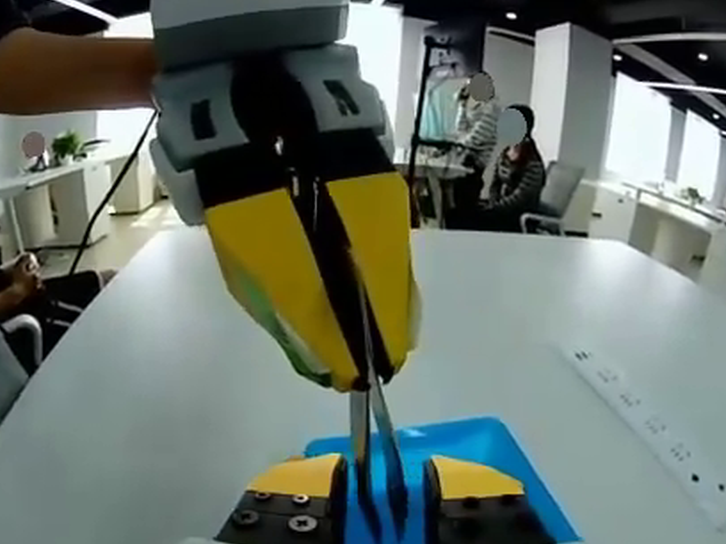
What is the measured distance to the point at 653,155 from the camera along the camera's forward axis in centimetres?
396.3

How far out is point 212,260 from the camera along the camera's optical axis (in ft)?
1.856

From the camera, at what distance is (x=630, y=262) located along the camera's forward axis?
2.364ft

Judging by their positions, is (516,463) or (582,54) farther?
(582,54)

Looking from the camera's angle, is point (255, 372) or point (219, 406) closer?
point (219, 406)

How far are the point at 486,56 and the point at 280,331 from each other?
192.15 inches

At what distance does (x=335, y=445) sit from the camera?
0.191 meters

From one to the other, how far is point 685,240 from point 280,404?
330.1cm

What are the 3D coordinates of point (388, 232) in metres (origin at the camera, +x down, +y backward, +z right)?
(-0.009, -0.087, 0.006)

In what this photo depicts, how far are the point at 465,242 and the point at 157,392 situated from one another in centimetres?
61.1

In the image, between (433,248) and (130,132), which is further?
(130,132)

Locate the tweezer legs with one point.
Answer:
(392, 477)

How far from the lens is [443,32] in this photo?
1.647 m

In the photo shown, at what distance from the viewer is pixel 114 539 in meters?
0.147

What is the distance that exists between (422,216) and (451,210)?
23.3 cm

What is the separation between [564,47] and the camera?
3156 millimetres

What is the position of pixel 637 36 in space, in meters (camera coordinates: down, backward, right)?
(-2.721, -2.735, 2.996)

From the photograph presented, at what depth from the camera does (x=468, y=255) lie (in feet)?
2.158
